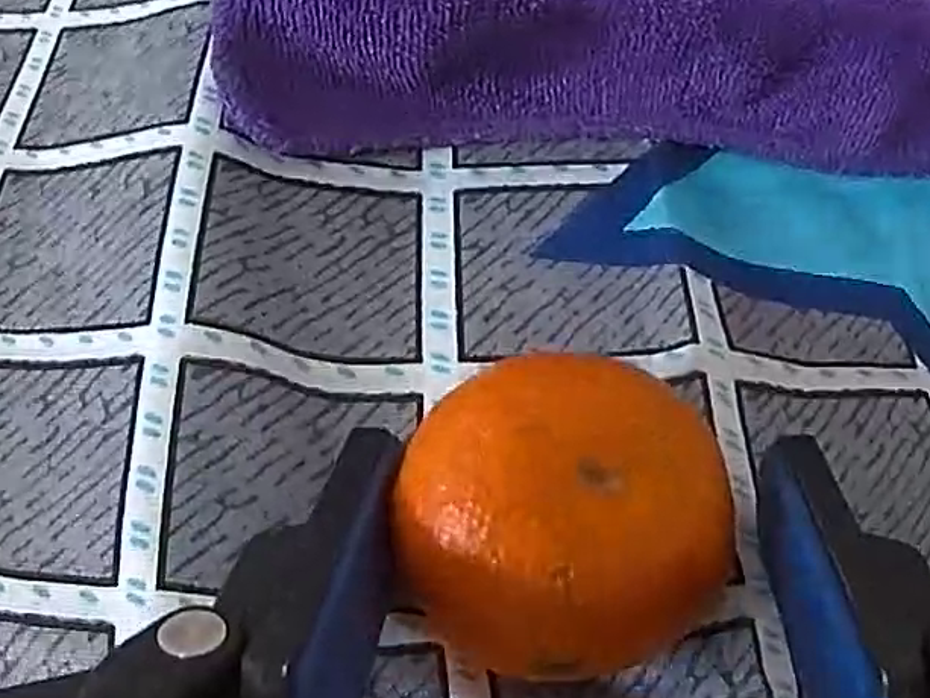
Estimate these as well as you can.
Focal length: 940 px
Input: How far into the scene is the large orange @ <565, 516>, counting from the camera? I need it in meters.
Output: Roughly 0.096 m.
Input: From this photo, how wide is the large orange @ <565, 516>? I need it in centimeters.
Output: Roughly 4.0 cm.
